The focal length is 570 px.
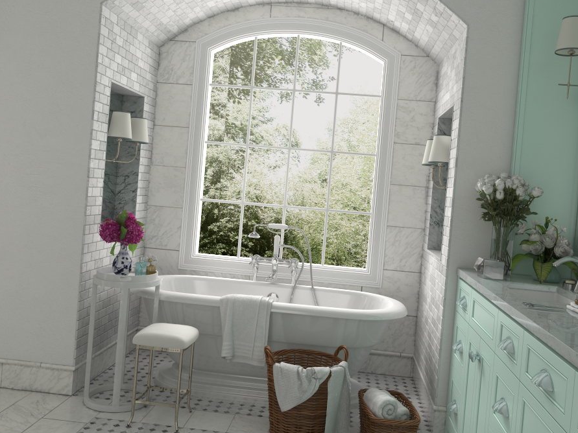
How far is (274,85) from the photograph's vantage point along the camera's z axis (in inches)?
401

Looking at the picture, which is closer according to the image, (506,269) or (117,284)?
(506,269)

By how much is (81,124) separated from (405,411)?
2.88 meters

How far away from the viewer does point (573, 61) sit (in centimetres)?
361

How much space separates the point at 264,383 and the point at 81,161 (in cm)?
207

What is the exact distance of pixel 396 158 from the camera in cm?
500

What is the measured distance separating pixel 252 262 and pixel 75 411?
1.74m

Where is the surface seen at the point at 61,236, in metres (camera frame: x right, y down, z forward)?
(-1.59, 0.14, 4.07)

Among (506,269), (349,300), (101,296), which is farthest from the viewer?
(349,300)

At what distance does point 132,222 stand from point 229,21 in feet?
7.05

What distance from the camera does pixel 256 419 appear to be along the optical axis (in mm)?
3935

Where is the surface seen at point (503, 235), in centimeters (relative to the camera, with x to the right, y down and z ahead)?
(131, 12, 348)

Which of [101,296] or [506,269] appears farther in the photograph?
[101,296]

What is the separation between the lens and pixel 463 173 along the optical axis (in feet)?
12.4

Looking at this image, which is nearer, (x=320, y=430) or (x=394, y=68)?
(x=320, y=430)

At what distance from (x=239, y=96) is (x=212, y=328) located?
22.2 feet

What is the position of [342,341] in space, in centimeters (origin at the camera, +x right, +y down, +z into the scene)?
(38, 89, 410)

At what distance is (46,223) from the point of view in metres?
4.08

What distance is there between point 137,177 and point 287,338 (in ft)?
6.39

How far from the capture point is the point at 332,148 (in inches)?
200

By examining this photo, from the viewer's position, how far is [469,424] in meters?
3.15

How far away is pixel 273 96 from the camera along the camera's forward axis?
10187mm

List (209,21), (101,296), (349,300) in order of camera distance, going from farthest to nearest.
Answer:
1. (209,21)
2. (349,300)
3. (101,296)
